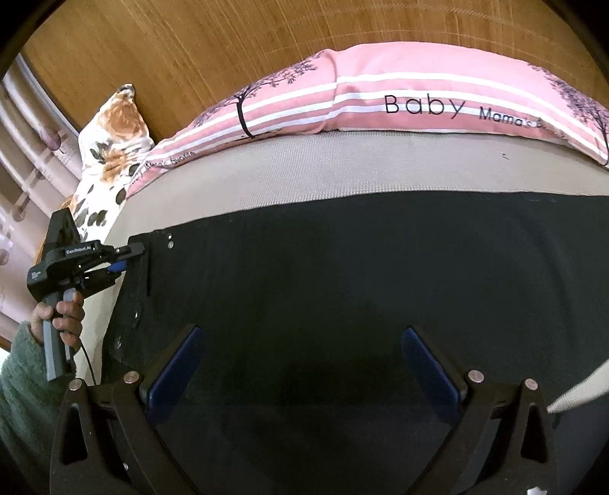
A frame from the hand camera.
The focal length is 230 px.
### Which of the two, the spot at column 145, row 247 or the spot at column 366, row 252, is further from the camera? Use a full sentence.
Of the spot at column 145, row 247 and the spot at column 366, row 252, the camera is farther from the spot at column 145, row 247.

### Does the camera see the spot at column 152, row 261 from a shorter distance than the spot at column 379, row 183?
Nope.

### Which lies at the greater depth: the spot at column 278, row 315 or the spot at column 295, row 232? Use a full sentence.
Of the pair the spot at column 278, row 315 and the spot at column 295, row 232, the one farther out is the spot at column 295, row 232.

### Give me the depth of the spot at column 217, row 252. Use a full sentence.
Along the camera's viewing axis, the spot at column 217, row 252 is 23.3 cm out.

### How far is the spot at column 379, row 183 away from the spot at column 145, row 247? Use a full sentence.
The distance of the spot at column 379, row 183 from the spot at column 145, row 247 is about 30.6 cm.

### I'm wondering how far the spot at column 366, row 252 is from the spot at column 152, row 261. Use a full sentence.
Measured point to point, the spot at column 152, row 261 and the spot at column 366, row 252 are 25.9 cm apart.

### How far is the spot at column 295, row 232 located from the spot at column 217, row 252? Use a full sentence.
The 3D distance between the spot at column 295, row 232 and the spot at column 217, row 252 comes to 8.6 cm.

